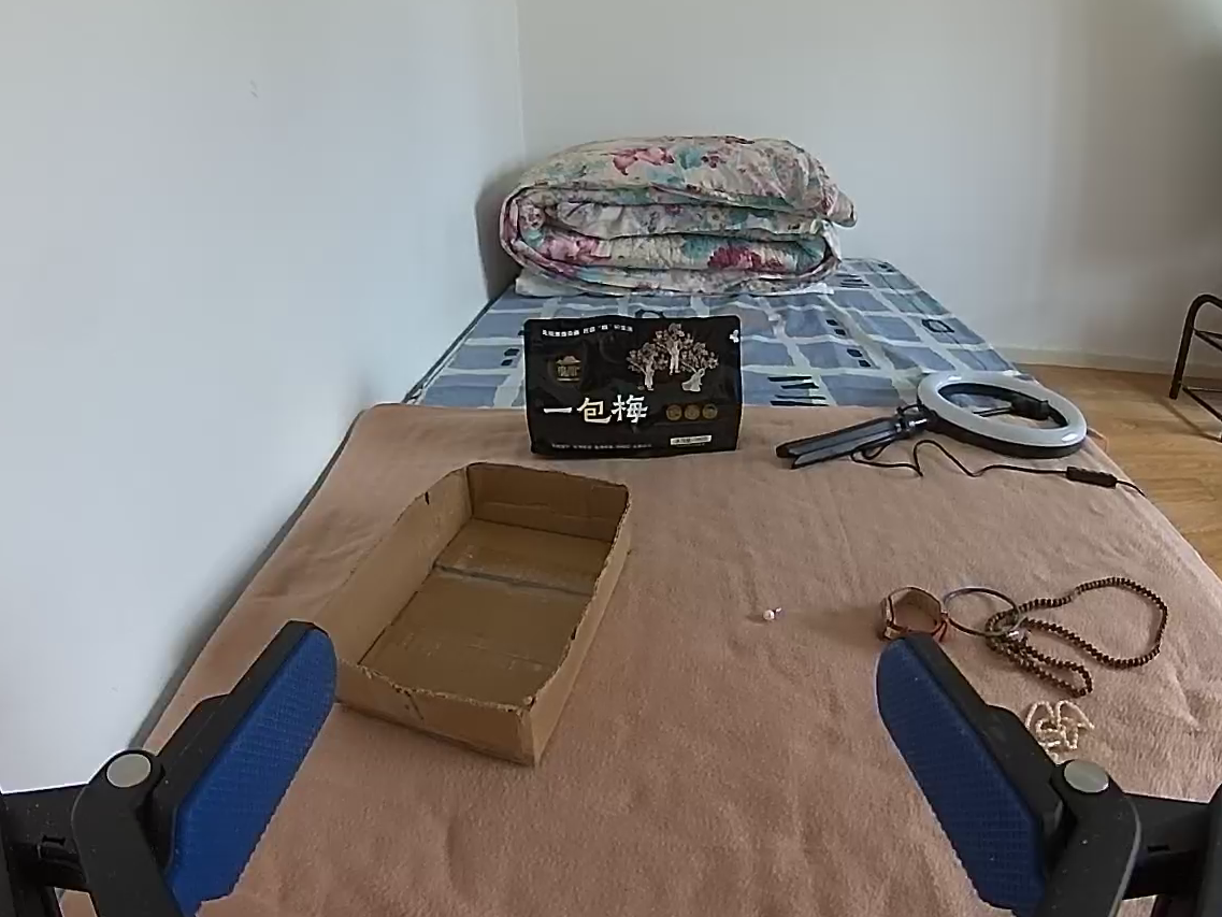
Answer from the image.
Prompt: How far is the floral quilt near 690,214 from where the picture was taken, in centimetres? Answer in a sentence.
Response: Measured from the camera, the floral quilt near 690,214 is 129.0 centimetres away.

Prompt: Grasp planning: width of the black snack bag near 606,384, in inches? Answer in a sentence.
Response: The black snack bag near 606,384 is approximately 5.8 inches in width.

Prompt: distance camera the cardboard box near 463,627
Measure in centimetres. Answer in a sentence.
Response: The cardboard box near 463,627 lies at roughly 48.9 centimetres from the camera.

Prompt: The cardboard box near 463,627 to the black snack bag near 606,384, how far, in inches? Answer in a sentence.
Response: The estimated distance from the black snack bag near 606,384 to the cardboard box near 463,627 is 12.4 inches.

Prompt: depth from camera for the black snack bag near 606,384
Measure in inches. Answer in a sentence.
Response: From the lens, the black snack bag near 606,384 is about 27.6 inches away.

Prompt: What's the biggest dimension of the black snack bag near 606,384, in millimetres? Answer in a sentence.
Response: The longest visible dimension of the black snack bag near 606,384 is 229 millimetres.

